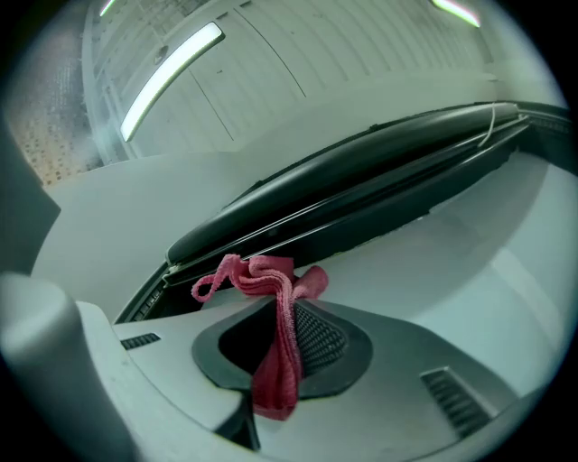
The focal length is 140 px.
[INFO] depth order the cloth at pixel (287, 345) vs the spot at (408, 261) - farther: The spot at (408, 261).
